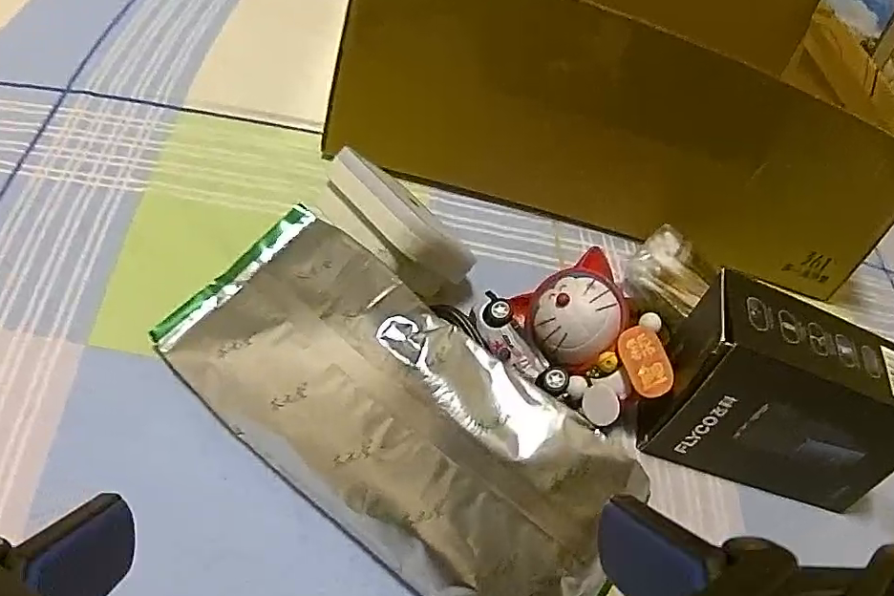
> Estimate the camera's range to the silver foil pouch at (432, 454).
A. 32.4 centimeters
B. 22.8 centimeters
B. 22.8 centimeters
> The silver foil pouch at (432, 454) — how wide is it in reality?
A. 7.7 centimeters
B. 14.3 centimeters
A. 7.7 centimeters
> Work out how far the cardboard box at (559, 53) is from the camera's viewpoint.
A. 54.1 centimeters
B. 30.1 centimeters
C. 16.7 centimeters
B. 30.1 centimeters
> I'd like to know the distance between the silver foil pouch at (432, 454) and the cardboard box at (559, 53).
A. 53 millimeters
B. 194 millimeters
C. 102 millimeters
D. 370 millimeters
B. 194 millimeters
